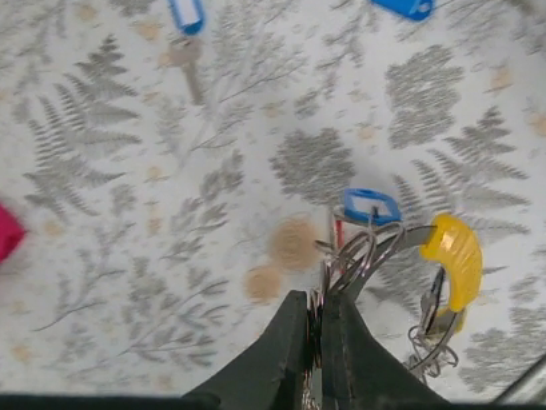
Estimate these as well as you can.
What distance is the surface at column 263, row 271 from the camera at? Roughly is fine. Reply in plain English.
Depth: 40 cm.

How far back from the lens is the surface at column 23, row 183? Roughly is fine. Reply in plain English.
I'd say 46 cm.

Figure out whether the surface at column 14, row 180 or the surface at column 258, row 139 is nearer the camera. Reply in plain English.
The surface at column 258, row 139 is closer to the camera.

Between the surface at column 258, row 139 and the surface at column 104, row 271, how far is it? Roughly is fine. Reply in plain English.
I'd say 17 cm.

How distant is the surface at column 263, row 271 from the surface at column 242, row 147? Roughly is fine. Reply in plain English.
Estimated: 10 cm.

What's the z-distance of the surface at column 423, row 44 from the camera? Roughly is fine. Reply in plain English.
About 36 cm.

